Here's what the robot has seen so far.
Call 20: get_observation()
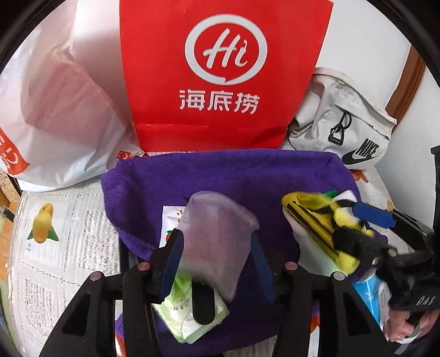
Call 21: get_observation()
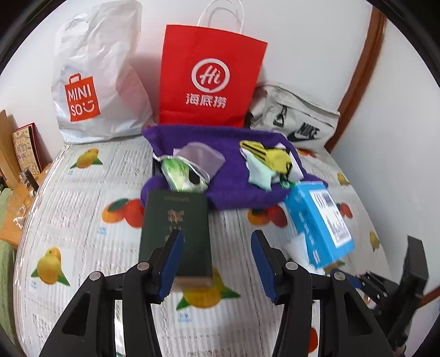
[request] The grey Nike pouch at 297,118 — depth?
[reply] 42 centimeters
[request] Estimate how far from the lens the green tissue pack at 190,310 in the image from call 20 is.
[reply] 11 centimeters
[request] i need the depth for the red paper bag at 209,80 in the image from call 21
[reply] 32 centimeters
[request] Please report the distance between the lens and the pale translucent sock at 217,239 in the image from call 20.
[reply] 16 centimeters
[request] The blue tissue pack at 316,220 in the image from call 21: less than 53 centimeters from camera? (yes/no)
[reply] yes
